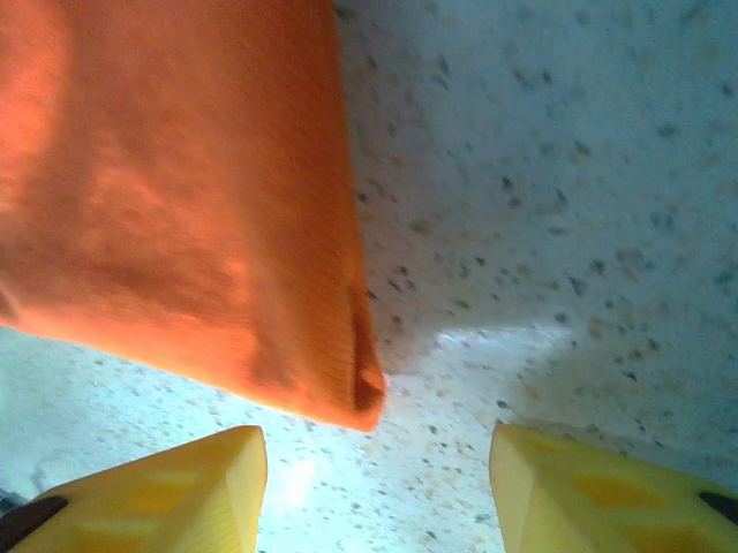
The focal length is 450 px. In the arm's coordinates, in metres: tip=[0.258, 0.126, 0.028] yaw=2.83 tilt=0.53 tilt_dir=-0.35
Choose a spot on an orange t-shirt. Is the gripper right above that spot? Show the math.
Orange t-shirt: at (173, 196)
Spot straight below the gripper: (417, 396)
Gap right in the picture ≈ -0.059 m
Gap up in the picture ≈ 0.045 m
Picture right, in the arm's axes = (cos(yaw), sin(yaw)) = (cos(2.83), sin(2.83)) = (-0.952, 0.307)
Picture up, in the arm's axes = (-sin(yaw), cos(yaw)) = (-0.307, -0.952)
Move = gap right * picture right + gap up * picture up = -0.059 * (-0.952, 0.307) + 0.045 * (-0.307, -0.952) = (0.042, -0.061) m
Target = tip + move = (0.258, 0.126) + (0.042, -0.061) = (0.300, 0.065) m
Distance to move = sqrt(0.042^2 + (-0.061)^2) = 0.074 m
Lined up (within 0.02 m)? 0.074 >= 0.02, so no
